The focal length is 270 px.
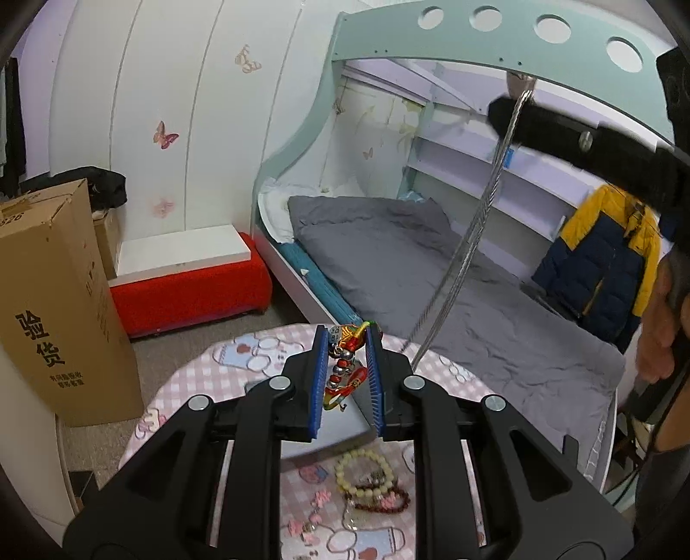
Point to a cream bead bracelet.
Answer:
(364,467)

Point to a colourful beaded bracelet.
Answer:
(346, 369)

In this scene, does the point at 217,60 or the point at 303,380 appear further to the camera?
the point at 217,60

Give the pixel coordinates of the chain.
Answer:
(475, 223)

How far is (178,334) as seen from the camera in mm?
1056

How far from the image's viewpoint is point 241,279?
1126mm

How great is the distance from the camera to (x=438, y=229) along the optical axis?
1.565 meters

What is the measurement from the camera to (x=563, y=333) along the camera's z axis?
2.802 ft

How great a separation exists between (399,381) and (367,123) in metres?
1.679

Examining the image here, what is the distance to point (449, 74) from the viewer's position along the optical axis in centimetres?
146.1

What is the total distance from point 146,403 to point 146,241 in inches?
29.10

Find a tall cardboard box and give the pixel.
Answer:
[57,302]

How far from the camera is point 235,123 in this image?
1.052 m

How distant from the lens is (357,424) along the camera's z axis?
293 mm

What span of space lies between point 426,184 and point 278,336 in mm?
1803

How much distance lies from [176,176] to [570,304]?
201.9 centimetres

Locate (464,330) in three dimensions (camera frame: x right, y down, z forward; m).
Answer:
(0.401, 0.221, 0.831)

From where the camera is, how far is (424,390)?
7.3 centimetres

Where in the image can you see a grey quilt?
(432, 280)

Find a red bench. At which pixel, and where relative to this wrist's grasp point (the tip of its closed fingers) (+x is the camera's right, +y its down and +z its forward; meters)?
(190, 293), offset (-0.657, 0.081, 0.850)

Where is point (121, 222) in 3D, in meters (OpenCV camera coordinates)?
(-1.069, -0.206, 0.918)

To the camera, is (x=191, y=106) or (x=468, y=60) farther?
(x=191, y=106)
